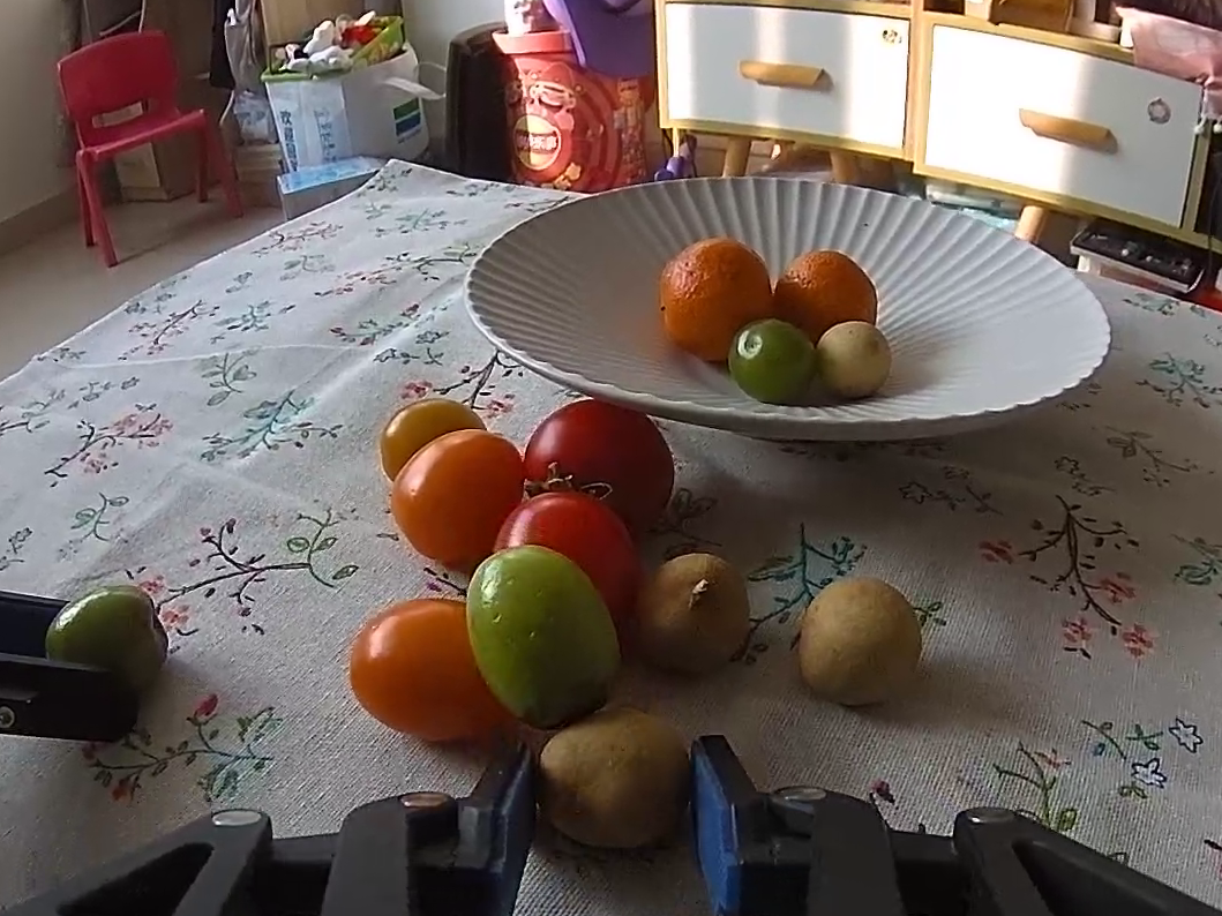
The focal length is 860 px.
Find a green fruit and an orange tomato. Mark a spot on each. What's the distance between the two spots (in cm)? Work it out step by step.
Green fruit: at (544, 639), depth ≈ 15.2 cm
Orange tomato: at (415, 675), depth ≈ 16.9 cm
Gap in the image plane ≈ 2.9 cm
Depth gap = 16.9 − 15.2 = 1.7 cm
Total distance = √(gap in the image plane² + depth gap²) = √(2.9² + 1.7²) = 3.4 cm
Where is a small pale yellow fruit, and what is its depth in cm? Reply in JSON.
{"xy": [851, 352], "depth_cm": 24.9}
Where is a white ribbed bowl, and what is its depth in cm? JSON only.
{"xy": [986, 321], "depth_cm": 27.1}
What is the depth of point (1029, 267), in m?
0.276
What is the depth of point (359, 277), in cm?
38.2
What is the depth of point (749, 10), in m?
0.996
